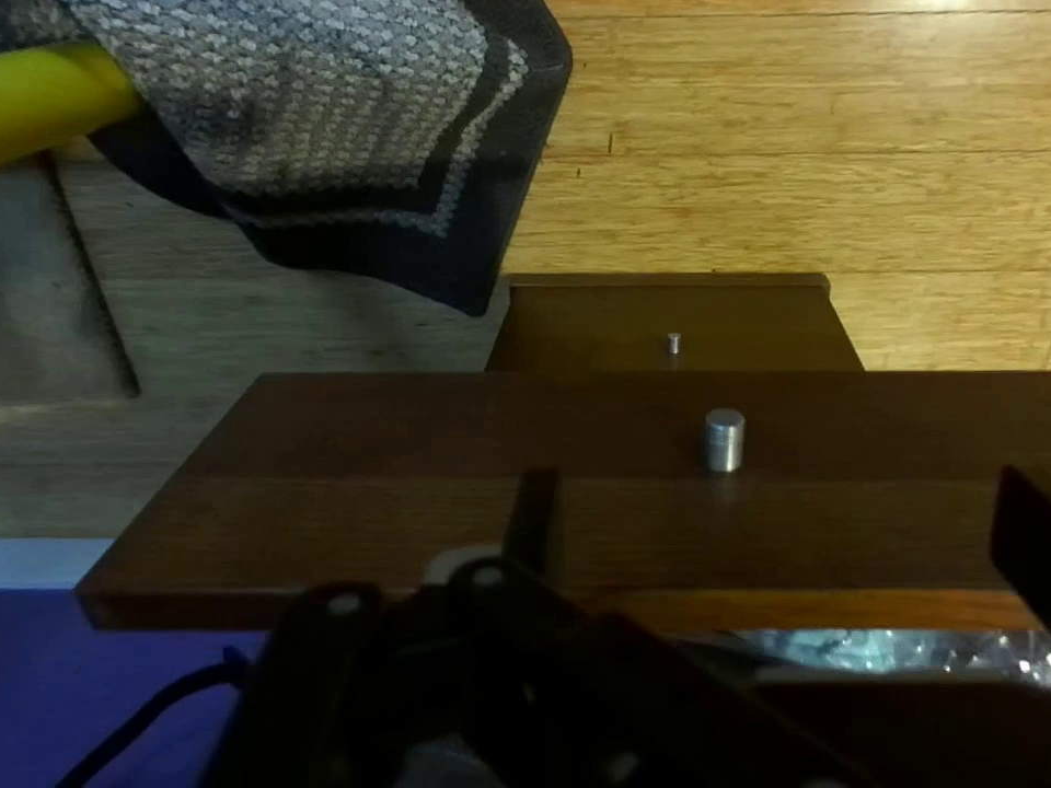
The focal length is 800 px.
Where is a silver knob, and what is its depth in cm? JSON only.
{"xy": [725, 440], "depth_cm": 24.5}
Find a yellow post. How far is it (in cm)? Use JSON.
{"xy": [16, 104], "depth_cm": 56.7}
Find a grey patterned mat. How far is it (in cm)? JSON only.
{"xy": [328, 120], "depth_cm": 74.8}
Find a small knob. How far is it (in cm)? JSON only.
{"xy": [673, 343], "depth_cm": 74.0}
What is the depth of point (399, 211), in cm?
83.7
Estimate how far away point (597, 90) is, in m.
0.788
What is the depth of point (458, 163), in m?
0.807
